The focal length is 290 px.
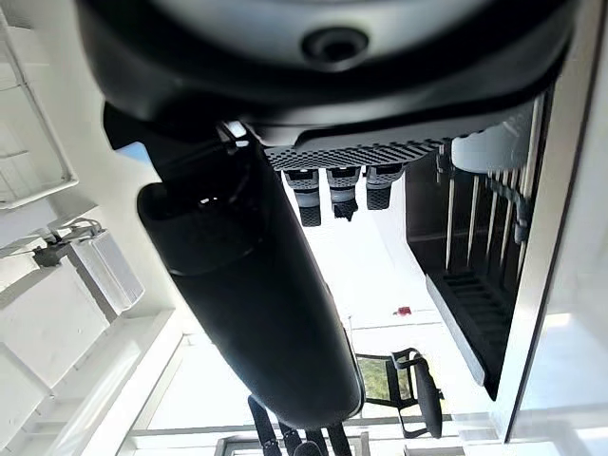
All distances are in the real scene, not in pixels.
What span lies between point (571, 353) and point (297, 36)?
227 mm

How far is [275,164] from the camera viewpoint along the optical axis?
0.087 meters

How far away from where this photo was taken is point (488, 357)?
29.9cm

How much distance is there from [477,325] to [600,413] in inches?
7.87

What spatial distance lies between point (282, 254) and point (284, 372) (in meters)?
0.032

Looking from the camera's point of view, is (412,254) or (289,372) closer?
(289,372)

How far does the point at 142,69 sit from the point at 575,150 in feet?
0.688

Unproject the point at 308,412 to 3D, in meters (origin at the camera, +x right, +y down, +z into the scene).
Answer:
(0.001, 0.049, 0.080)

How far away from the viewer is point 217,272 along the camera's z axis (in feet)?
0.200

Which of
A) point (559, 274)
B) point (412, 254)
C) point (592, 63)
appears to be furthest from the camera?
point (412, 254)

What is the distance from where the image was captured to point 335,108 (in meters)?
0.050

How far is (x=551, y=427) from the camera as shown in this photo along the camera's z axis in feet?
0.618

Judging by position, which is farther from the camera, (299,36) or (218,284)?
(218,284)

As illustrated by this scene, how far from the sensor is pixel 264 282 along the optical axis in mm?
63

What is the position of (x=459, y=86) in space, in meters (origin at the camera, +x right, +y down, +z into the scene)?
(0.026, -0.025, 0.048)

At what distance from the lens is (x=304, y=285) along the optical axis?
0.066 m

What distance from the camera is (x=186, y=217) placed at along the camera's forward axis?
55 millimetres

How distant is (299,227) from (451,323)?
372mm

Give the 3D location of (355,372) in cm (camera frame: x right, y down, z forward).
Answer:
(1.6, 4.1, 8.7)

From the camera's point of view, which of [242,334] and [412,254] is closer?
[242,334]

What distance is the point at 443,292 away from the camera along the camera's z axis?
1.355ft

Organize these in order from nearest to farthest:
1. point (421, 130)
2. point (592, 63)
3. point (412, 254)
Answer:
point (421, 130), point (592, 63), point (412, 254)
